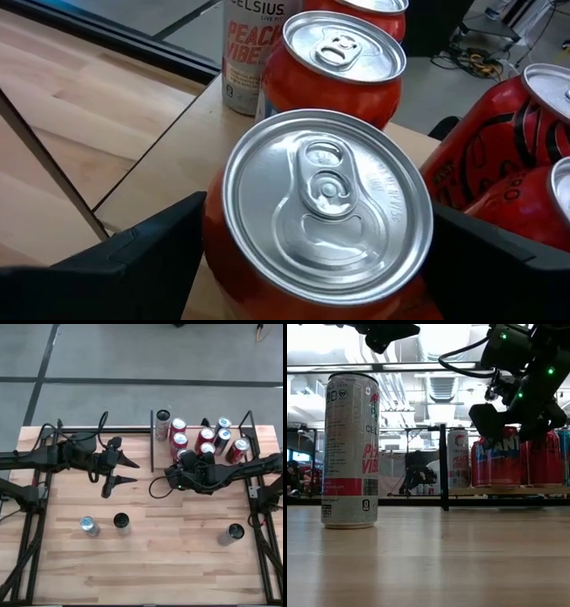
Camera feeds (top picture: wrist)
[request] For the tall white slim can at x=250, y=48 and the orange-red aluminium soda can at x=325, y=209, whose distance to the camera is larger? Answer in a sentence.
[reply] From the camera's viewpoint, the farther of the tall white slim can at x=250, y=48 and the orange-red aluminium soda can at x=325, y=209 is the tall white slim can.
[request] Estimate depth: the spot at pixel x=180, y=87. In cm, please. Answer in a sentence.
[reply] Along the camera's viewing axis, the spot at pixel x=180, y=87 is 33.4 centimeters out.
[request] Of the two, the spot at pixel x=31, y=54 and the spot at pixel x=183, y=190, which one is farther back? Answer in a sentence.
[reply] In terms of distance to the camera, between the spot at pixel x=31, y=54 and the spot at pixel x=183, y=190 the larger belongs to the spot at pixel x=31, y=54.
